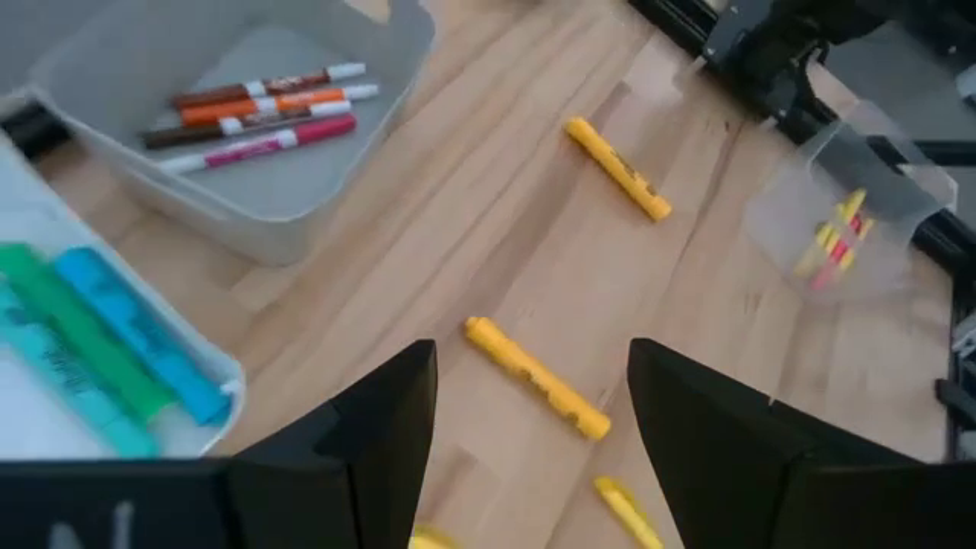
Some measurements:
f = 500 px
The gripper is lined up with the grey bin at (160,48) once it moves 20.7 cm left and 8.5 cm up.
Ignoring sideways offset, the green marker at (46,292) is ahead of the fingertips along the gripper's pointing direction by 13.3 cm.
From where the picture was taken, the grey bin is about 28.9 cm away.
